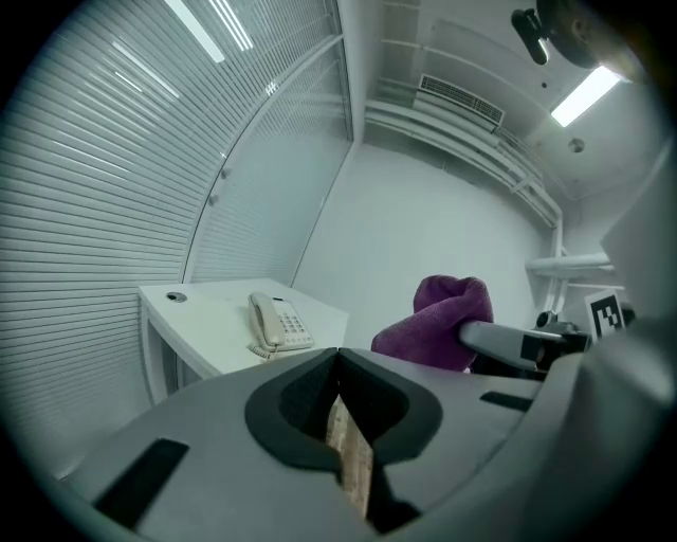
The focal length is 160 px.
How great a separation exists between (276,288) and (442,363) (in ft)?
3.188

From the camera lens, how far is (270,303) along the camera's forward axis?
1.504 feet

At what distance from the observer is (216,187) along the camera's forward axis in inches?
17.61

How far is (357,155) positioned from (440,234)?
1339 millimetres

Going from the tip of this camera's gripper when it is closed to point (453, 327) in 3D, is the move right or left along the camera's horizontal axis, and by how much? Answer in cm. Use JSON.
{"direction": "right", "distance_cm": 9.8}

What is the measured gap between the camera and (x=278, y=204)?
0.902 meters

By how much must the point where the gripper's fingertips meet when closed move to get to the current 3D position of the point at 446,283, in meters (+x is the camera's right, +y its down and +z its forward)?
(0.101, -0.039, 0.037)

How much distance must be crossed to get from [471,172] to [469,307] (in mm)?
2585

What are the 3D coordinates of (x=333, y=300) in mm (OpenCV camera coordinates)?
(-78, 307, 1588)

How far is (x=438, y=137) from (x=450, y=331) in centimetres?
215.5

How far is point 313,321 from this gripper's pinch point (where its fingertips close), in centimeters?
61.9

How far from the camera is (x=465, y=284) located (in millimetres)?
131

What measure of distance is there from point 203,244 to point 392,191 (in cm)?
173.9

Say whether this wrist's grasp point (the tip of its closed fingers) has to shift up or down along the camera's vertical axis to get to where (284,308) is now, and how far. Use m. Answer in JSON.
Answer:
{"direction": "down", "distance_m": 0.081}

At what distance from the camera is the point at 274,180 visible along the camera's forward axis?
767mm

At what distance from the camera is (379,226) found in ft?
5.182

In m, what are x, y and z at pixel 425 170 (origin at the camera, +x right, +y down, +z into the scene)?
(1.020, -1.198, 1.623)

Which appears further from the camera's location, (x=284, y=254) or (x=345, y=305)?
(x=345, y=305)

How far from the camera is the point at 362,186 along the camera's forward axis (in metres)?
1.617

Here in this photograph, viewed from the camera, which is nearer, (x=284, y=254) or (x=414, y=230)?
(x=284, y=254)

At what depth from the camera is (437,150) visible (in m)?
1.657

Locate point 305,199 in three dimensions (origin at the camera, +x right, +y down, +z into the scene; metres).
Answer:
(-0.285, -0.552, 1.179)

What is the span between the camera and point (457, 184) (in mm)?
1595

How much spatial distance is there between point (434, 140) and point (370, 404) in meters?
2.278

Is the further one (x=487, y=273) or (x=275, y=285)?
(x=487, y=273)

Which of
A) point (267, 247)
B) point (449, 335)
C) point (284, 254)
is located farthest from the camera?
point (284, 254)

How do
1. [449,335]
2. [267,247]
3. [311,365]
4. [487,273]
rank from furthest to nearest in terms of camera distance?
[487,273]
[267,247]
[449,335]
[311,365]
